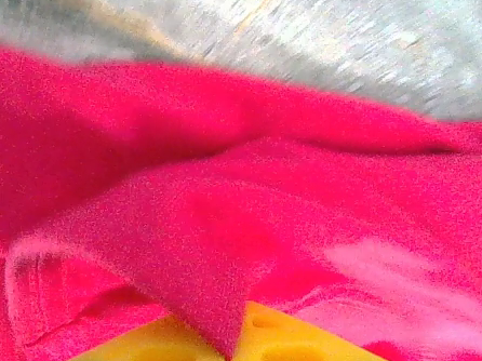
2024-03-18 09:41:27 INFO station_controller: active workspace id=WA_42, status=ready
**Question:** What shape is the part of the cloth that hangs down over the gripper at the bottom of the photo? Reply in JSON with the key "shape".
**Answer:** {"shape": "pointed, like a triangle"}

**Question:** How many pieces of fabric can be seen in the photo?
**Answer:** There is one piece of fabric in the photo.

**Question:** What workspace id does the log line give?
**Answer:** The workspace id in the log line is WA_42.

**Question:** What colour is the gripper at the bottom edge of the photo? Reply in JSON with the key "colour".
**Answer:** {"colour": "yellow"}

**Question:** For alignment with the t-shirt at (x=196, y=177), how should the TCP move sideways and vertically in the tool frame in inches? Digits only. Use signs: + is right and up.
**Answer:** -0.3, 0.8

